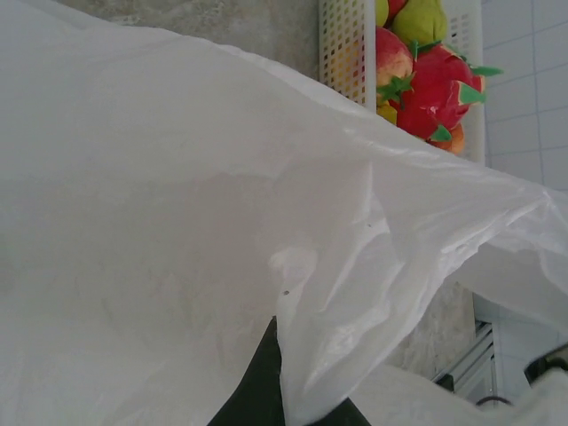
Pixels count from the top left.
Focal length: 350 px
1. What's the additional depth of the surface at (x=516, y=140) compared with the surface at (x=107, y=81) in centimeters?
42.1 centimetres
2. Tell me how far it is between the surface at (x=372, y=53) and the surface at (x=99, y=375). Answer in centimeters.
34.2 centimetres
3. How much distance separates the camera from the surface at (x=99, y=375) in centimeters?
23.9 centimetres
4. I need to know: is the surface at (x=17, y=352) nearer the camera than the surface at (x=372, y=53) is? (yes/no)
yes
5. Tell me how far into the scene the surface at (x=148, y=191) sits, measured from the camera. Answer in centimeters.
26.8 centimetres
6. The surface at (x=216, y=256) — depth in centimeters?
28.4 centimetres
